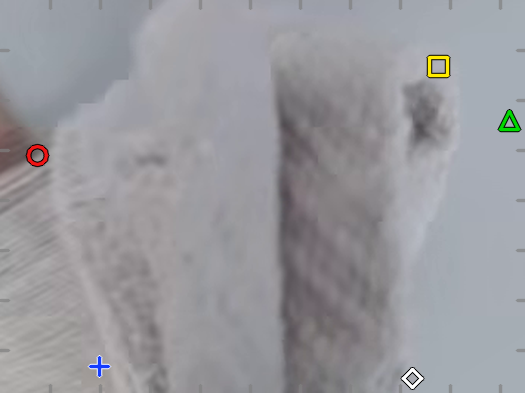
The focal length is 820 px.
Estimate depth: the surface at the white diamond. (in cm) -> 16.2 cm
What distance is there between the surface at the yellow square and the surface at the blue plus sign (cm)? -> 9.0 cm
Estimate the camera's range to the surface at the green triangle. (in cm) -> 15.1 cm
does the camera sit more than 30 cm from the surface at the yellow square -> No
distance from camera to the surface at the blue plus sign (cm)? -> 16.1 cm
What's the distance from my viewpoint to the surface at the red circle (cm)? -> 15.6 cm
